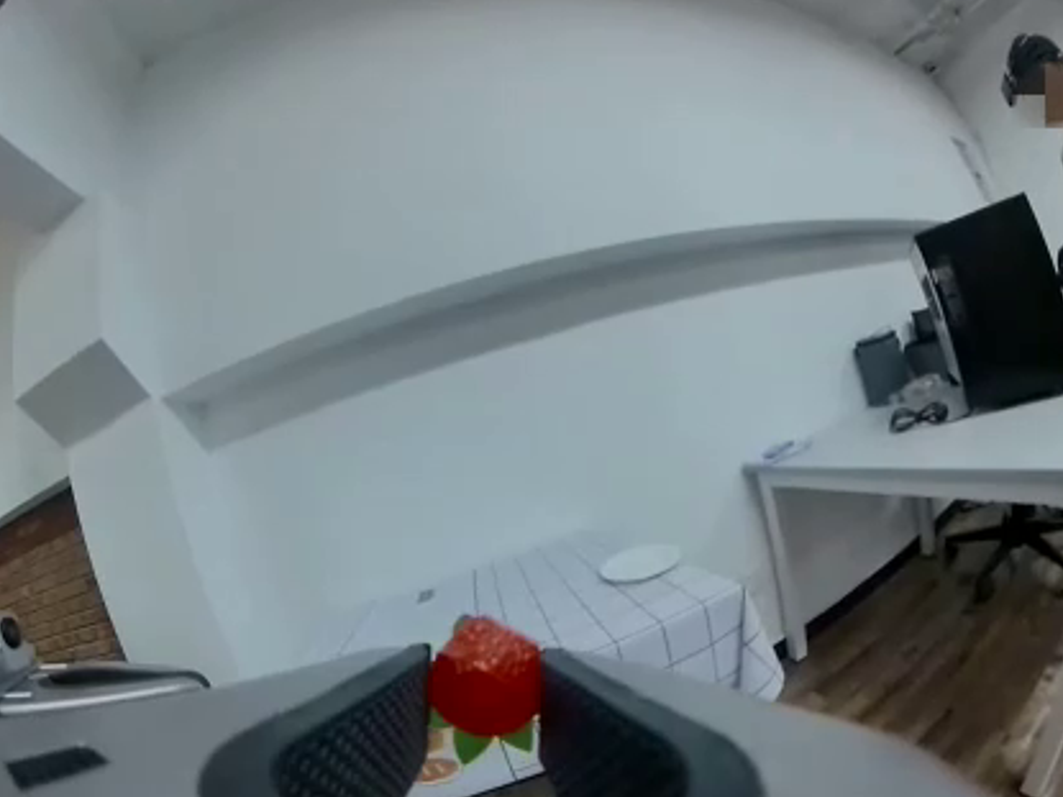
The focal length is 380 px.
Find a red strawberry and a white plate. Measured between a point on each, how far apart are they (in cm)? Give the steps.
Red strawberry: pixel (487, 672), depth ≈ 9.7 cm
White plate: pixel (641, 562), depth ≈ 68.9 cm
Difference in the image plane ≈ 32.1 cm
Depth difference = 68.9 − 9.7 = 59.2 cm
Total distance = √(difference in the image plane² + depth difference²) = √(32.1² + 59.2²) = 67.3 cm
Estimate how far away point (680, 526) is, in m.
1.098
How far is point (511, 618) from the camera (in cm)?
65.3
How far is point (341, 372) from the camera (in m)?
1.037
